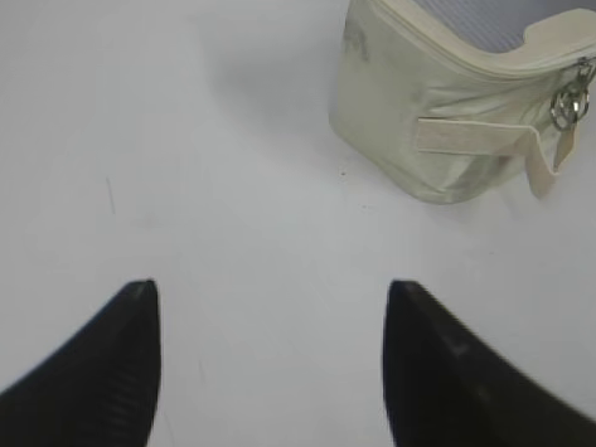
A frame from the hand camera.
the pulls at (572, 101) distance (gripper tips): 16 in
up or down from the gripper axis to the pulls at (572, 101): down
